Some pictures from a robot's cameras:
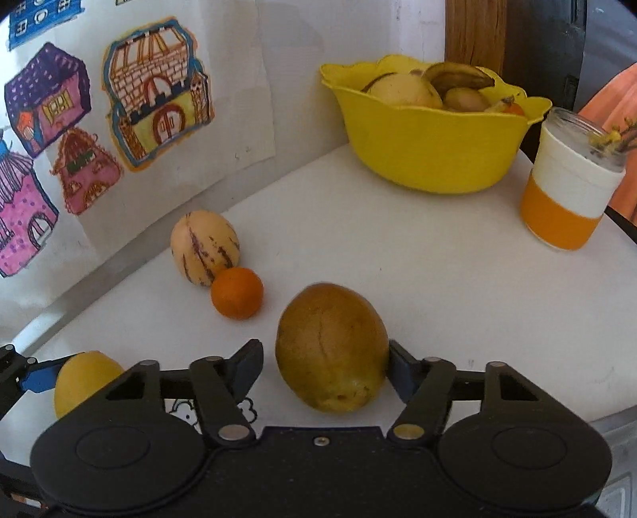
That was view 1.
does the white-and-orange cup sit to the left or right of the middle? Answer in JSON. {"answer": "right"}
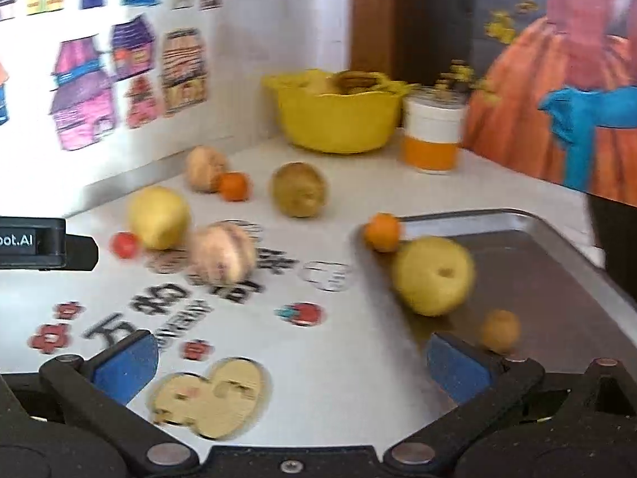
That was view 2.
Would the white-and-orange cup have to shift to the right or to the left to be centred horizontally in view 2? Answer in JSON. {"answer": "left"}
